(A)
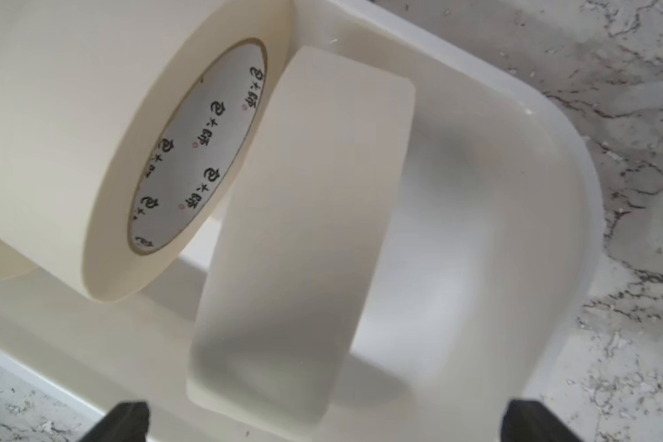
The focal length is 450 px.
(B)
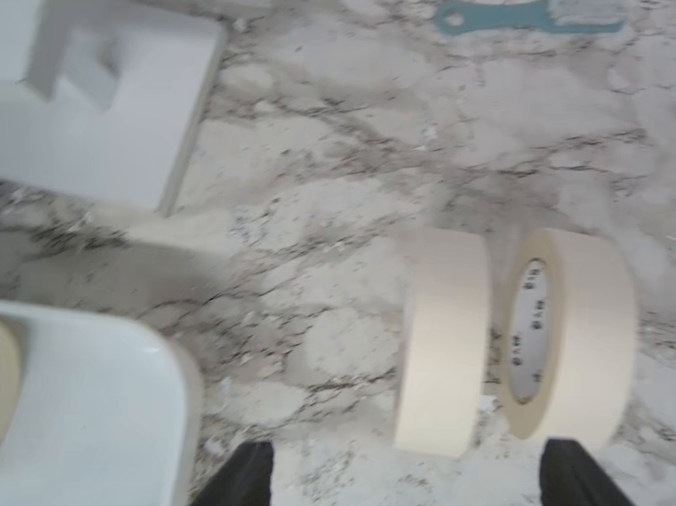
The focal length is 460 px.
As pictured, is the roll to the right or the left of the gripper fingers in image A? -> left
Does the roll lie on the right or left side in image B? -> right
